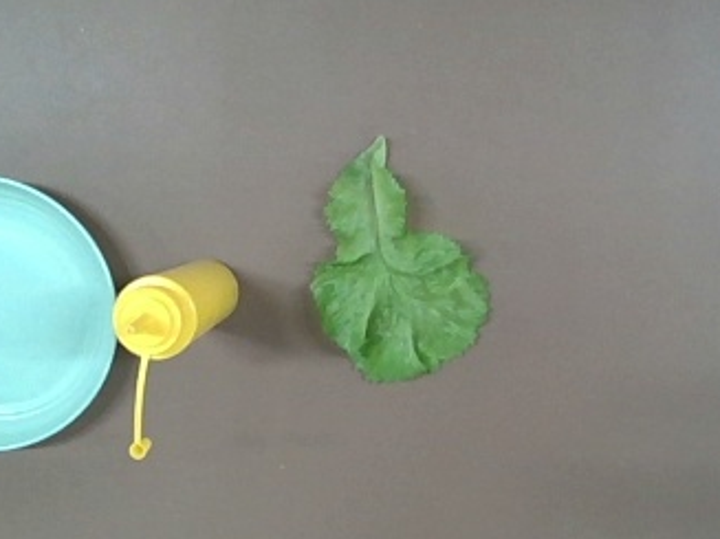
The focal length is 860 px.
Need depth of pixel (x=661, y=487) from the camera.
About 62 centimeters.
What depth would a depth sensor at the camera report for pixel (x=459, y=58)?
About 59 centimeters.
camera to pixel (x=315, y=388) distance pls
About 63 centimeters.
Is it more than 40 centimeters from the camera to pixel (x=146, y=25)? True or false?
True.
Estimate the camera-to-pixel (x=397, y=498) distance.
About 63 centimeters.
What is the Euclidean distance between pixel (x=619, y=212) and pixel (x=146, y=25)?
About 36 centimeters.
